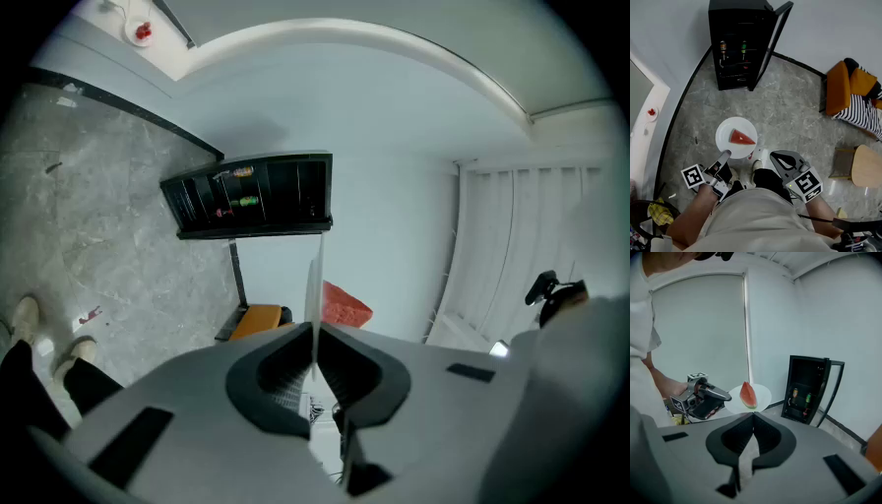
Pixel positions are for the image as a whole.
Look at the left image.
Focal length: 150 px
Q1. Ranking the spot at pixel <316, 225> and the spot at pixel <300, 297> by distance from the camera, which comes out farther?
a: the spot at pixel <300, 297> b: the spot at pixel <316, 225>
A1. a

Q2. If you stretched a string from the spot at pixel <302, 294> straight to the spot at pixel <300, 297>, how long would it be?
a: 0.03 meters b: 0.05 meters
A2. b

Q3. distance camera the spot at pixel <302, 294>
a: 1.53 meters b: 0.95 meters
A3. a

